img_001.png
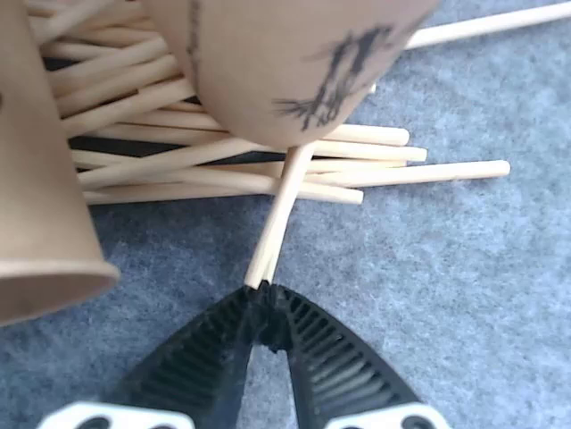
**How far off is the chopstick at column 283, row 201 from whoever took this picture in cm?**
12.2 centimetres.

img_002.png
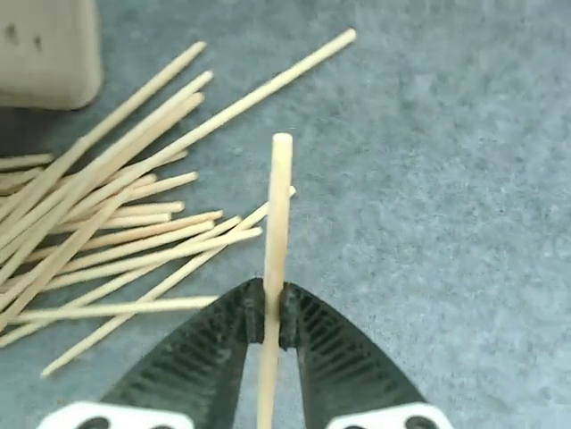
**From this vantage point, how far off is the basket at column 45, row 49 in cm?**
16.7 centimetres.

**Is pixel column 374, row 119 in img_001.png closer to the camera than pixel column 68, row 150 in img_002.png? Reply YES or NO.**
YES.

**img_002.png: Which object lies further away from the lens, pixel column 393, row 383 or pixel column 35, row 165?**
Pixel column 35, row 165.

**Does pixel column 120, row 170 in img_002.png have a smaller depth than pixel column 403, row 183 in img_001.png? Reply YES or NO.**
NO.

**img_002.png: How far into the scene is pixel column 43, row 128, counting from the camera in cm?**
22.2 centimetres.

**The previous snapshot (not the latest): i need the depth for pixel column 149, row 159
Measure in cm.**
12.1 centimetres.

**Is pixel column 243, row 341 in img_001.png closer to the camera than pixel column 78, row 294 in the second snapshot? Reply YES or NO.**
YES.

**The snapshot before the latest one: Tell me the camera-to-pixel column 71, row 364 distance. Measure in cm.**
12.8 centimetres.

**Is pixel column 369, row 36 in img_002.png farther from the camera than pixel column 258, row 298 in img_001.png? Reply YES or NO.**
YES.

